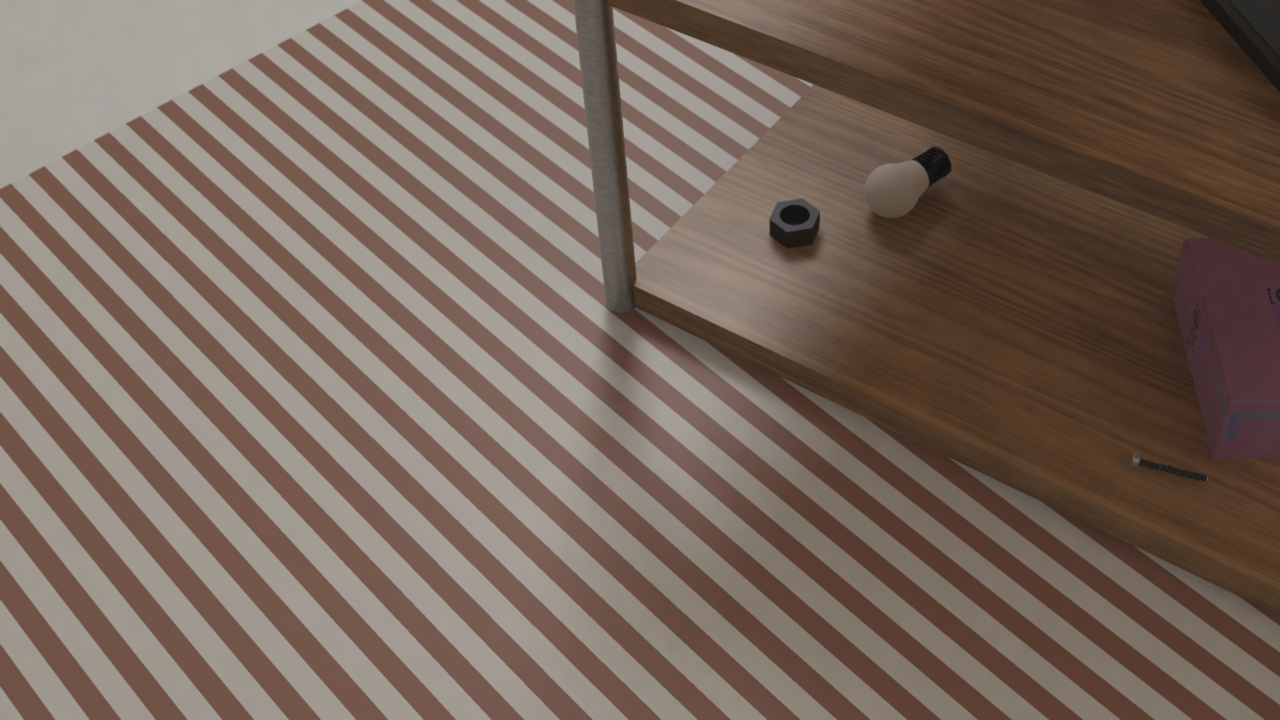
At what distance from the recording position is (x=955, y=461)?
0.559 m

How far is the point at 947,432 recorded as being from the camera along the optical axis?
1.808ft

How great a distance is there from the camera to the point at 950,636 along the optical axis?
51.4 centimetres

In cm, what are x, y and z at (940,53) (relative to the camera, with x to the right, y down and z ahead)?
(8.3, -8.5, 47.3)

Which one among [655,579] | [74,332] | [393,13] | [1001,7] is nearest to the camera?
[1001,7]

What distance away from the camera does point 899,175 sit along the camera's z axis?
0.607m

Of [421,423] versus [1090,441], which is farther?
[421,423]

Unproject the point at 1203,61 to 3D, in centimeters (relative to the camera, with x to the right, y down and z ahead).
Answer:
(15.3, -8.1, 46.4)

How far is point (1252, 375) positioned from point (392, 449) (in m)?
0.278

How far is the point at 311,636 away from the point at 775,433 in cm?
16.5

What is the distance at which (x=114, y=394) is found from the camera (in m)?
0.602

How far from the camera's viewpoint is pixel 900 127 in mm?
654

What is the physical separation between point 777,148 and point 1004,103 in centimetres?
19.9

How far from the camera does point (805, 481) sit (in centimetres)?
55.7

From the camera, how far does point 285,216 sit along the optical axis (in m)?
0.660

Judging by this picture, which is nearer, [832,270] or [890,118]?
[832,270]

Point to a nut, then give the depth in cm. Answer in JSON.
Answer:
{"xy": [794, 214], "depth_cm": 61.9}

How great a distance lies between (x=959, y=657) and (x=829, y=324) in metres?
0.131
